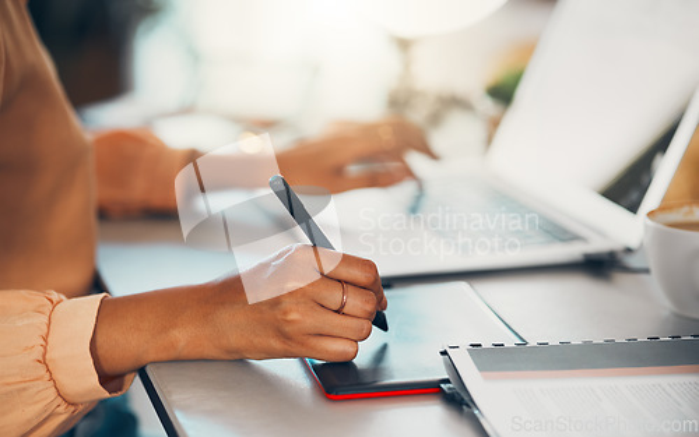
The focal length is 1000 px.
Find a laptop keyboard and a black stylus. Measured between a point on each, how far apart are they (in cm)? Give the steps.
Laptop keyboard: pixel (487, 217), depth ≈ 113.7 cm
Black stylus: pixel (311, 228), depth ≈ 81.9 cm
Difference across the image ≈ 18.8 cm
Depth difference = 113.7 - 81.9 = 31.8 cm
Straight-line distance = √(difference across the image² + depth difference²) = √(18.8² + 31.8²) = 36.9 cm
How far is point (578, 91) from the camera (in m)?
1.168
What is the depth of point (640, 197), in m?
0.988
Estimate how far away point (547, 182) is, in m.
1.182
